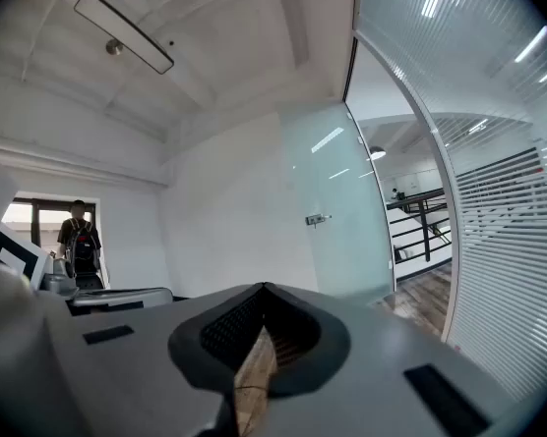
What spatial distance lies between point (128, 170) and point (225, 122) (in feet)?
5.070

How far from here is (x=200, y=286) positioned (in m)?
2.028

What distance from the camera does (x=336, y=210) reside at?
1595 mm

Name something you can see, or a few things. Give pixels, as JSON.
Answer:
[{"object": "person", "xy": [80, 243]}]

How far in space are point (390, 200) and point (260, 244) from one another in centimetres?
178.8

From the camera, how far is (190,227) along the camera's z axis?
2.054 m

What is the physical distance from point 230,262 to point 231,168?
1269mm

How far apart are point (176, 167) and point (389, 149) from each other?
3.311m

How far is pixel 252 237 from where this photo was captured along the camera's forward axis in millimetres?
1831

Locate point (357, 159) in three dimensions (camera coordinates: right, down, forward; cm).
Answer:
(98.1, -67.0, 153.0)

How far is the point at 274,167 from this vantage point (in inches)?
69.28

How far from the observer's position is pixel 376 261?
4.865 feet

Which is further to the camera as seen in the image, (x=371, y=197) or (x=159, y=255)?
(x=159, y=255)

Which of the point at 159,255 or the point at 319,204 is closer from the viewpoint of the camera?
the point at 319,204

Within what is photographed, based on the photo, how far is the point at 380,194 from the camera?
147.0 centimetres

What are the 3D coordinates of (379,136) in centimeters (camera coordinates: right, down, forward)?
(152.9, -113.9, 171.2)

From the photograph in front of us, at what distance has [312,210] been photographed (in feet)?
5.457
